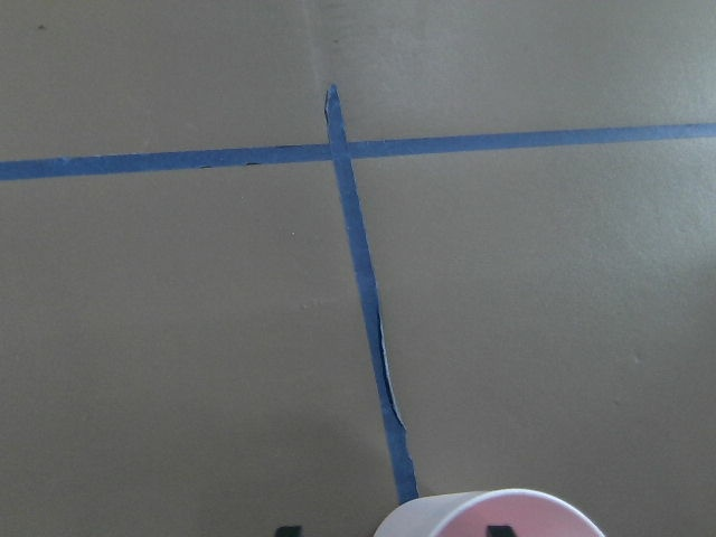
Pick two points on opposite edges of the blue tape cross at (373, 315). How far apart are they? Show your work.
Actual size ≈ 21.5 cm
Edges: (329, 89), (409, 500)
Size in pixels = sqrt((409 - 329)^2 + (500 - 89)^2) = 419 px
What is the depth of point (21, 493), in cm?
20.6
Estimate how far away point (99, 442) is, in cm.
21.7
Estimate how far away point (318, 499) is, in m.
0.228
